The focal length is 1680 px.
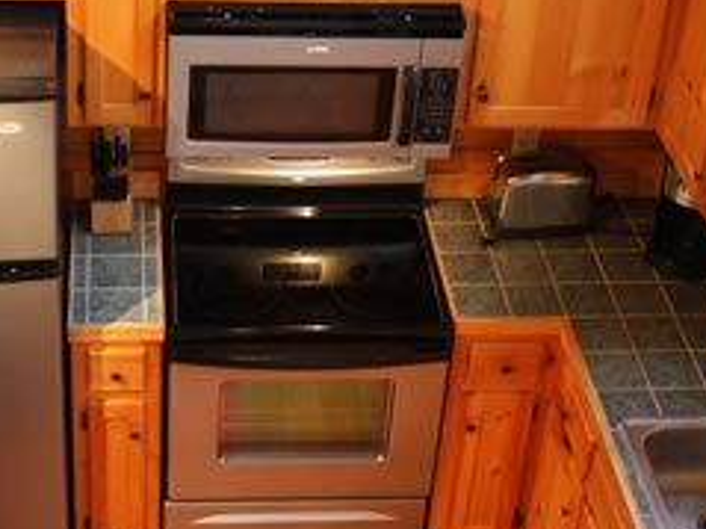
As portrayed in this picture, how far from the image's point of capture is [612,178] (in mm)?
4573

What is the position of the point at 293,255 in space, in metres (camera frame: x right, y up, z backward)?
(-0.15, 0.02, -4.21)

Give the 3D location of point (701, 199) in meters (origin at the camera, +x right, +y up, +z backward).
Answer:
(0.76, 0.14, -3.72)

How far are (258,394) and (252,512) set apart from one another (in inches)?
14.7

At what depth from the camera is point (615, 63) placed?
401 centimetres

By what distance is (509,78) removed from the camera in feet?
13.2

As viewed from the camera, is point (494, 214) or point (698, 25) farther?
point (494, 214)

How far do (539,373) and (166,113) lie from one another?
112 centimetres

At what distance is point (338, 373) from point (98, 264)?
2.16 ft

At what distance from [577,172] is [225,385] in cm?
107

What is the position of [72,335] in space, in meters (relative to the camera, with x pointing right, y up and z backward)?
(-0.67, -0.17, -3.98)

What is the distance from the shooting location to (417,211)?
14.2 feet

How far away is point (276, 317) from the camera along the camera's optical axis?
4.05 meters

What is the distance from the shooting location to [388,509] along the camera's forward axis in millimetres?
4377

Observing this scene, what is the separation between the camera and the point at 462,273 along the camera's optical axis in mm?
4257

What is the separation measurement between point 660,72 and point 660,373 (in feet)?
2.34

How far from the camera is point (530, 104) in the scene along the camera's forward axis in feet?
13.4

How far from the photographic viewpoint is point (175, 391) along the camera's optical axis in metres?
4.05

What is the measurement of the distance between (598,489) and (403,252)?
80 cm
